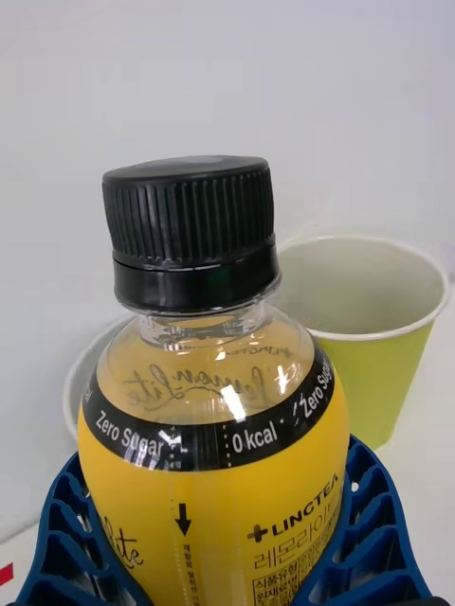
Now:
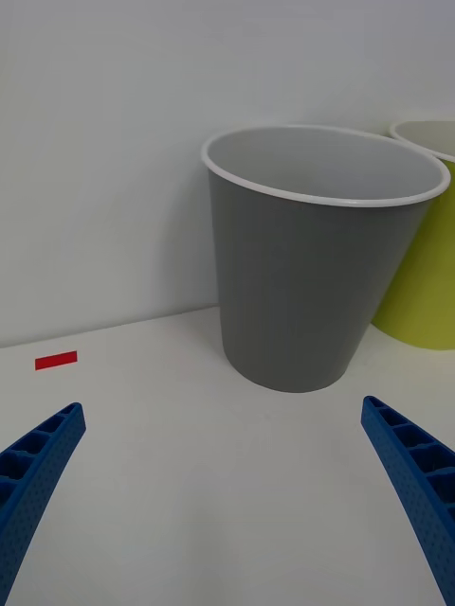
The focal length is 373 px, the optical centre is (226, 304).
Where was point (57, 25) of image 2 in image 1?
out of view
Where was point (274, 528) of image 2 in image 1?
out of view
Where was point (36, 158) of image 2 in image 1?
out of view
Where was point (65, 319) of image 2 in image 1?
out of view
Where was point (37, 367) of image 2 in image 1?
out of view
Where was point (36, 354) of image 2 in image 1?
out of view
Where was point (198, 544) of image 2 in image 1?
out of view
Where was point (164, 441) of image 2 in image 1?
out of view
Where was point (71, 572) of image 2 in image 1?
out of view
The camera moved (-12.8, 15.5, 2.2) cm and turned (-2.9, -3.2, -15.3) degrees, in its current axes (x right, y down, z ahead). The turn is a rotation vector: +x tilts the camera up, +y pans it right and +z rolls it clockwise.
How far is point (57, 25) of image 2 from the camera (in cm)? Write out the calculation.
Same point in image 1: out of view, so can't triangulate
Depth by eye ~ 29.3 cm
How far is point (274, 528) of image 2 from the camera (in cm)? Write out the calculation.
Same point in image 1: out of view, so can't triangulate
Depth by eye ~ 29.2 cm
